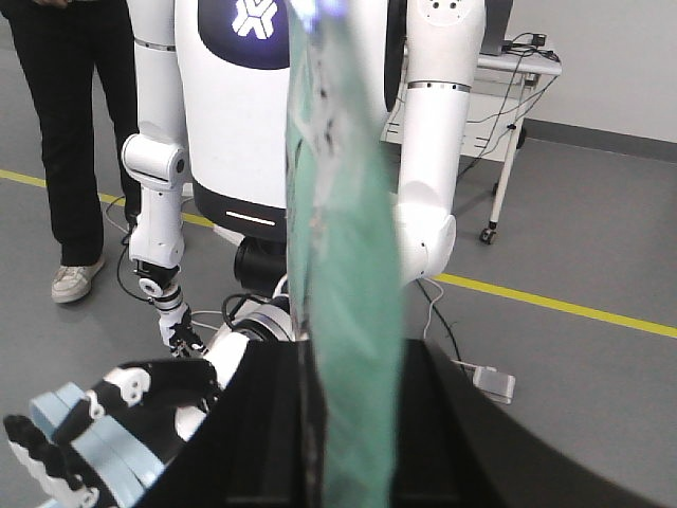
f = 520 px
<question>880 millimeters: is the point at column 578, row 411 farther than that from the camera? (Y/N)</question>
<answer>Y.</answer>
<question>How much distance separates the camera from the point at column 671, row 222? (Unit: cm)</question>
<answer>It's roughly 262.5 centimeters from the lens.</answer>
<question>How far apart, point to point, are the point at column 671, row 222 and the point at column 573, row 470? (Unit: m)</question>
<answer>It's about 3.034 meters.</answer>
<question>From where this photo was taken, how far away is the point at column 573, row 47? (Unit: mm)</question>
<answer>It's 3100 millimeters away.</answer>
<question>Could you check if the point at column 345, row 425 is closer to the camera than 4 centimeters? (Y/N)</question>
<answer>N.</answer>
